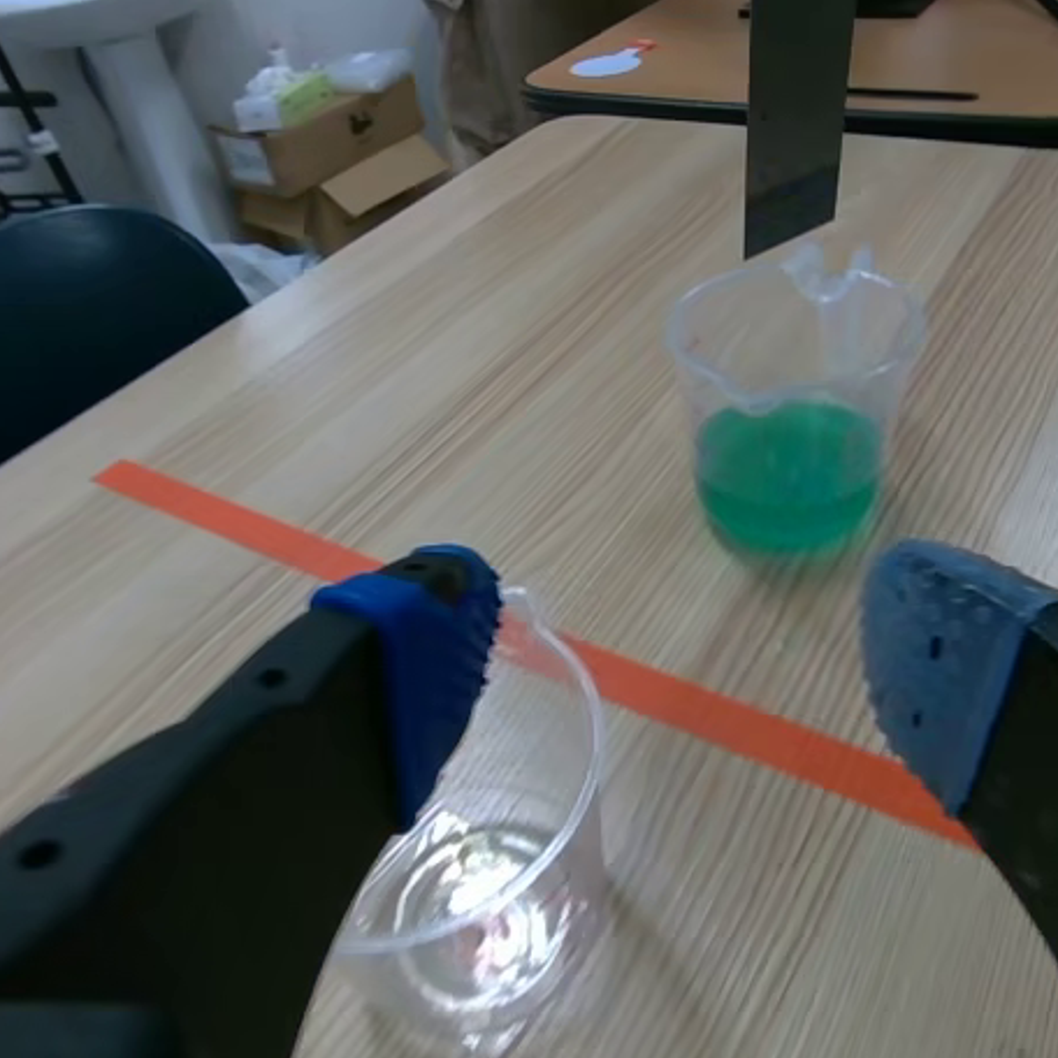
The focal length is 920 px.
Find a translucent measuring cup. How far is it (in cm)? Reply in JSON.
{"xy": [794, 353], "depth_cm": 39.0}
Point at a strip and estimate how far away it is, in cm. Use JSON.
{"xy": [778, 743], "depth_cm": 29.8}
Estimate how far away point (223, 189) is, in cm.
247.9
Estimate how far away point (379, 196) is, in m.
2.360
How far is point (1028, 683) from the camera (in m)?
0.103
